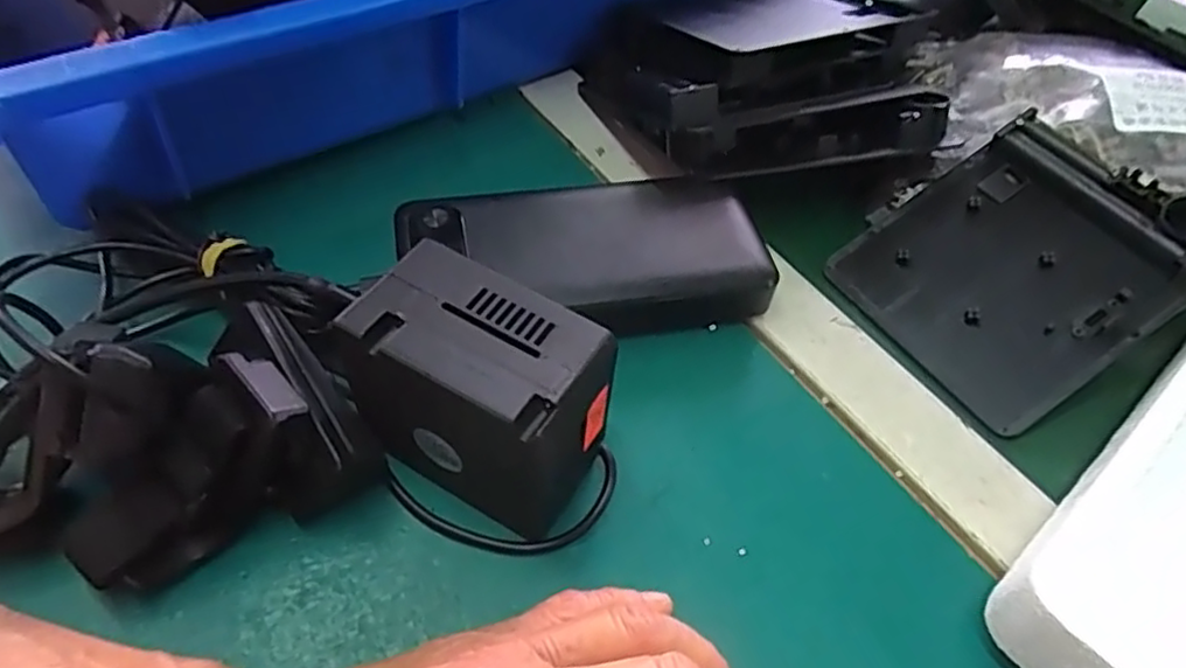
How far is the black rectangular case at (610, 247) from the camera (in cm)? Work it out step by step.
Edge pixels: (396, 252), (752, 221)
True size ≈ 15.4 cm
Size in pixels = √((752 - 396)² + (252 - 221)²) = 357 px
Focal length ≈ 760 px
Depth = focal length × true size / size in pixels = 760 × 15.4 / 357 = 32.8 cm
